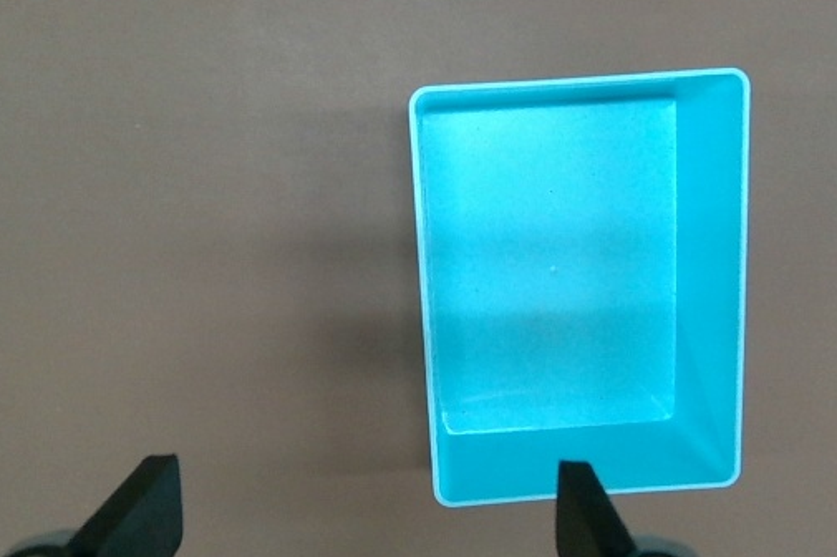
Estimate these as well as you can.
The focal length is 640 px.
<question>how far left or right do the fingers have to go to be in line with the blue box at (x=584, y=203)
Reply in plain English.</question>
<answer>From here, 161 millimetres to the right.</answer>
<question>What depth would a depth sensor at the camera report for the blue box at (x=584, y=203)? Reply in plain English.</question>
<answer>Estimated at 558 millimetres.</answer>
<question>To have my jaws aim straight at the blue box at (x=584, y=203), which way in my camera view: up or down? Reply in plain English.</question>
<answer>That's a move up.</answer>
